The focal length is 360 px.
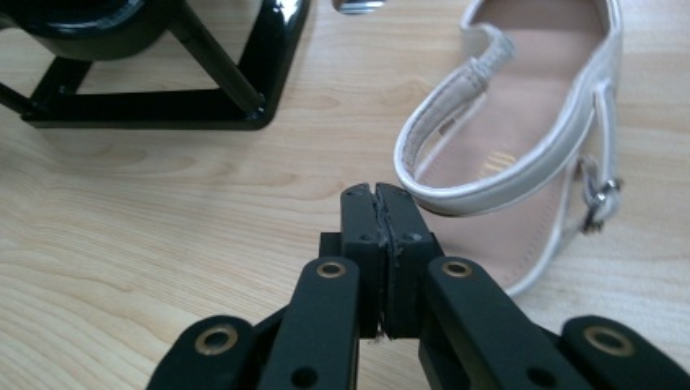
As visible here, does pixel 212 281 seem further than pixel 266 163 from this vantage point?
No

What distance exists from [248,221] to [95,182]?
0.498 feet

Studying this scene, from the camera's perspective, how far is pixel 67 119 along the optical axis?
1.012 ft

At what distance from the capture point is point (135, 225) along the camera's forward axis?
0.247 meters

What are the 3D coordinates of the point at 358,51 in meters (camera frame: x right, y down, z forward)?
(0.010, -0.101, 0.249)

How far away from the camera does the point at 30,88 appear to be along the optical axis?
0.369 m

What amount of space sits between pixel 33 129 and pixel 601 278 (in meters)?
0.459

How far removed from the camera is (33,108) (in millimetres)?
324

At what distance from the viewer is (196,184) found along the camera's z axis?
245 mm

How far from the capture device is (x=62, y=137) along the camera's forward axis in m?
0.316

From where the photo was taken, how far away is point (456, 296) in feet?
0.212

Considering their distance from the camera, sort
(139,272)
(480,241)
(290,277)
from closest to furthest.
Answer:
(480,241), (290,277), (139,272)

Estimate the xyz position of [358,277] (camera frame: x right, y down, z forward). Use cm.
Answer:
(0.3, 1.7, 7.1)

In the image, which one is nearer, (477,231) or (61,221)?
(477,231)

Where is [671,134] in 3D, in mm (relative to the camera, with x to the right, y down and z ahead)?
(155, -29, 167)

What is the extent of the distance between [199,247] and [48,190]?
173 millimetres

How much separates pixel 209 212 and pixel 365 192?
0.145 metres

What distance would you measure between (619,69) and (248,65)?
228 mm

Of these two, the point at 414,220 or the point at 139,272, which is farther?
the point at 139,272

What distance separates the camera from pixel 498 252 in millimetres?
167

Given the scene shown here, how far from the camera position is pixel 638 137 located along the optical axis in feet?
0.560

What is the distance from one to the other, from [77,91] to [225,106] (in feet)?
0.639

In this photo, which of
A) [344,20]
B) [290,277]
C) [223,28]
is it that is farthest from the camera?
[223,28]
